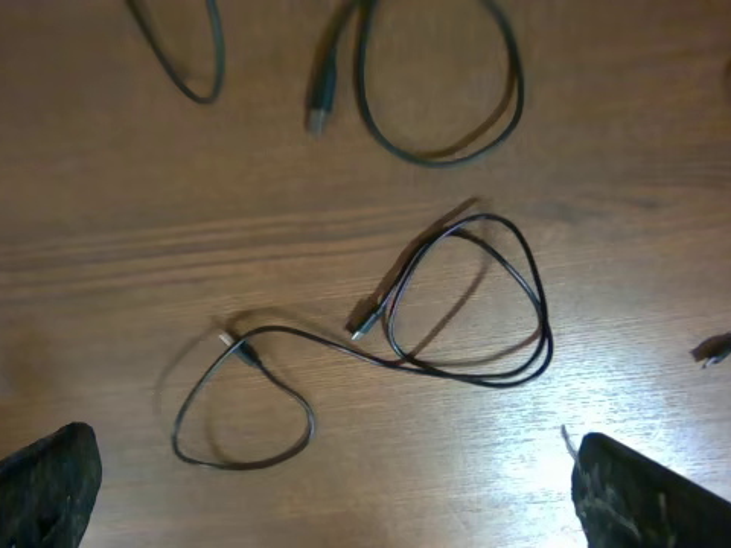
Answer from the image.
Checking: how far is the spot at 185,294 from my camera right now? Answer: The depth is 12.3 inches.
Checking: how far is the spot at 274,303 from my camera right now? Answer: The depth is 12.5 inches.
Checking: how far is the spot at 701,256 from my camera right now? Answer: The depth is 12.8 inches.
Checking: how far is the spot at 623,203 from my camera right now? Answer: The depth is 12.5 inches.
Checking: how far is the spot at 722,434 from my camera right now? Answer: The depth is 13.7 inches.
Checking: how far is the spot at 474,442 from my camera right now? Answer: The depth is 13.4 inches.
